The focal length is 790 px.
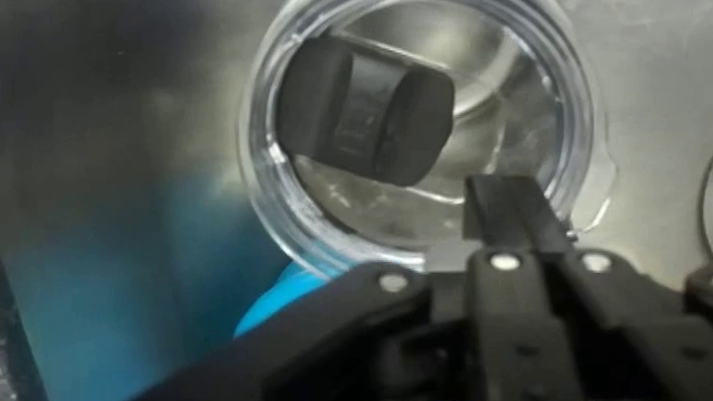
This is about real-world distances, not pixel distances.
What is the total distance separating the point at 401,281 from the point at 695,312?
42mm

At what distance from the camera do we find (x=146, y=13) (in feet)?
0.99

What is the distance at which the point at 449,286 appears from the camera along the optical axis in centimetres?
13.1

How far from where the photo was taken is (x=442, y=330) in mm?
124

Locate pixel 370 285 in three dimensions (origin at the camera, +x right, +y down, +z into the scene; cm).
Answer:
(0.2, 1.3, 12.0)

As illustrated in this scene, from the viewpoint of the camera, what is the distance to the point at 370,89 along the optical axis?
17.3 cm

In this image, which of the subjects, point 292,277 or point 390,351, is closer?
point 390,351

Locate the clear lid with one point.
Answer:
[497, 114]

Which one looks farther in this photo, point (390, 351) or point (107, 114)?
point (107, 114)

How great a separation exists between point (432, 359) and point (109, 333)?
168mm

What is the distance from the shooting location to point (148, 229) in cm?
30.8

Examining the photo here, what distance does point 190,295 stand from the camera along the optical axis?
1.127ft

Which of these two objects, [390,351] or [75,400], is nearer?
[390,351]

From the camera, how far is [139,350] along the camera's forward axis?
29.1 centimetres

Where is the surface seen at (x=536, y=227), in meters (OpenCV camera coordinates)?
(0.032, 0.005, 0.144)

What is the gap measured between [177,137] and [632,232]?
0.625ft

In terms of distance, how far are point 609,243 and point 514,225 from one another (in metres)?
0.21

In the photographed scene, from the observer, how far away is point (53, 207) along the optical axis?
0.756 ft
